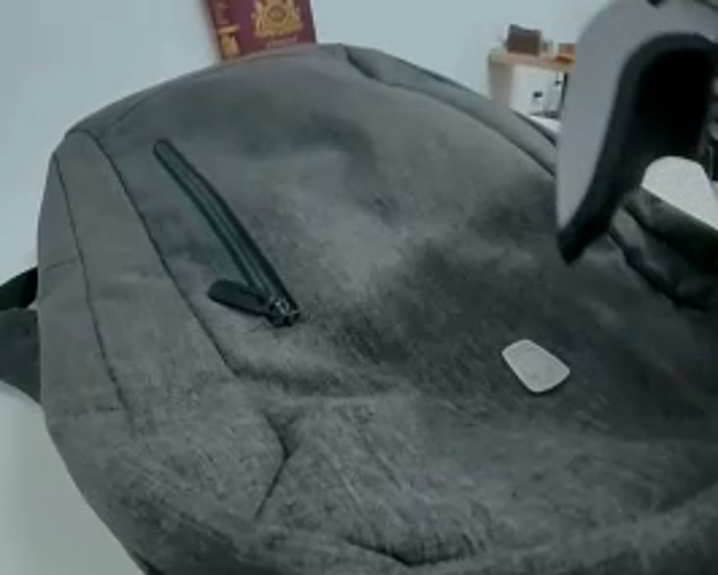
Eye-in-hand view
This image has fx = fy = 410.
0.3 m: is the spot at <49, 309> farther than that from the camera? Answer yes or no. No.
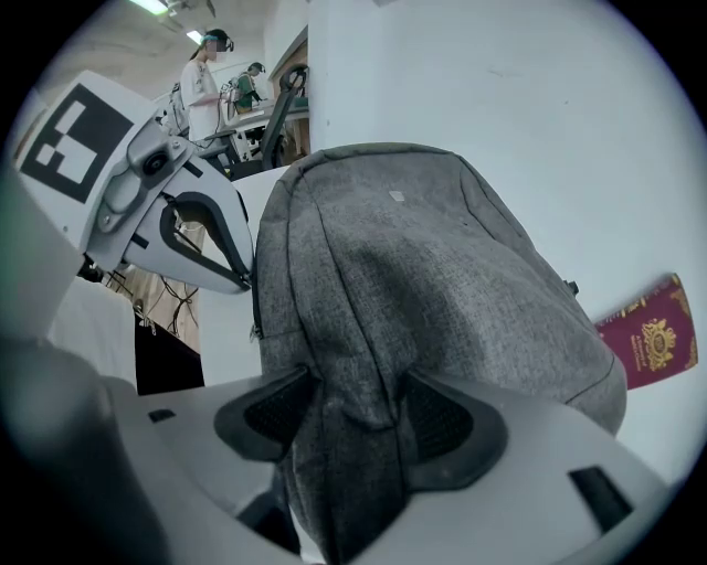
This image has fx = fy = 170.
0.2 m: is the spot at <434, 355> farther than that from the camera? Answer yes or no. No.
